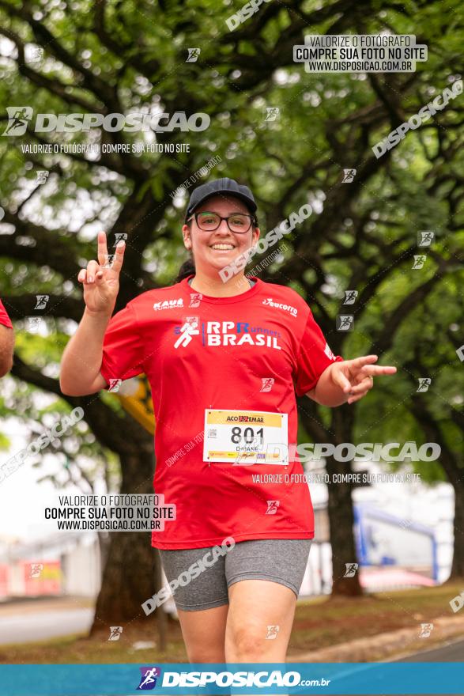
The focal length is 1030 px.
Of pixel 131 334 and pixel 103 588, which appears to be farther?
pixel 103 588

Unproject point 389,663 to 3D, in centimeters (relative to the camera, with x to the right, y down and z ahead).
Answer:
(139, 279, 910)

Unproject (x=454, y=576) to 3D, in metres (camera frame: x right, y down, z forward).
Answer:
(4.42, 4.53, 20.38)

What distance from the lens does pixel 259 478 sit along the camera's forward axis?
11.6ft

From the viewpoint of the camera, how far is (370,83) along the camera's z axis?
10.3 metres

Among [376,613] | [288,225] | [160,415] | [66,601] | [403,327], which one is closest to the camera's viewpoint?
[160,415]

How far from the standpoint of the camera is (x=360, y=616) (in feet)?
43.4

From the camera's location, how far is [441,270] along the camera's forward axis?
39.7ft

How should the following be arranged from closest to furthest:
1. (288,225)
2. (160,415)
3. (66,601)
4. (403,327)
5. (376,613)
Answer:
1. (160,415)
2. (288,225)
3. (376,613)
4. (403,327)
5. (66,601)

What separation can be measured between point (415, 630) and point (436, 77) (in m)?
5.85

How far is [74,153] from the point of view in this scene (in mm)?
9594

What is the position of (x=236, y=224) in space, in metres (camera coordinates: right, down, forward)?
(0.02, -0.46, 3.79)

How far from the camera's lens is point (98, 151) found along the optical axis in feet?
32.1

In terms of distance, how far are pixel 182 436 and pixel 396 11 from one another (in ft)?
22.1

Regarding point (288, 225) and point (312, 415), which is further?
point (312, 415)

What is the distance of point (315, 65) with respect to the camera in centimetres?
931

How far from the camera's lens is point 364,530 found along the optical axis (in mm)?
37219

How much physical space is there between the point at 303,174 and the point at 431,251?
183 cm

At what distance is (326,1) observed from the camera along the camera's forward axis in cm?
955

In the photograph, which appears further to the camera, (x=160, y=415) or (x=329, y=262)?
(x=329, y=262)

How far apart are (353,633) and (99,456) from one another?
38.6 ft

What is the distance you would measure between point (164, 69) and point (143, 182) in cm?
137

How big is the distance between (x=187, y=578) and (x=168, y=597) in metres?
5.08
